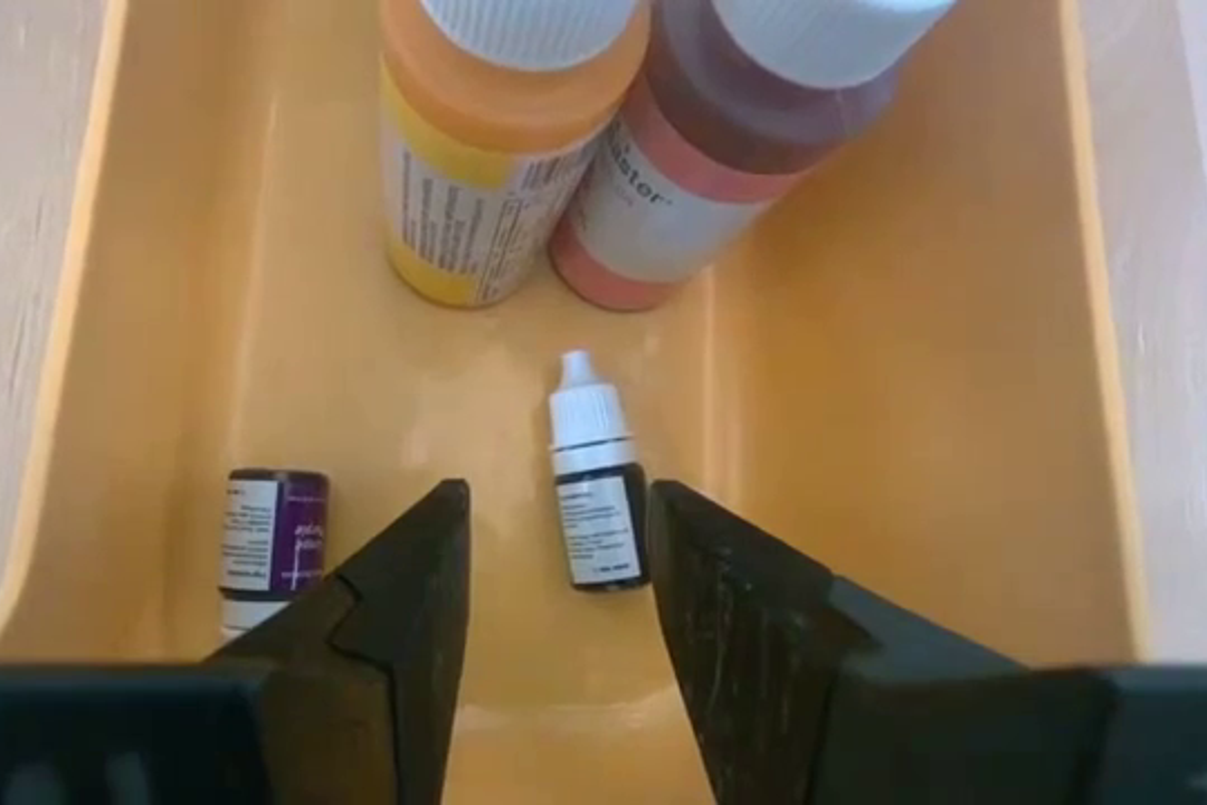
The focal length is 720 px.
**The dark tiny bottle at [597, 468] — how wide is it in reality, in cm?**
1.7

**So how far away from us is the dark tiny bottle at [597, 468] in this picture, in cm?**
14.7

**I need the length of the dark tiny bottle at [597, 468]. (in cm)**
5.0

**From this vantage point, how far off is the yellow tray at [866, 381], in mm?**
139

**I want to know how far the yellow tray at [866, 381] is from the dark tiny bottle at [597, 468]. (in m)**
0.055

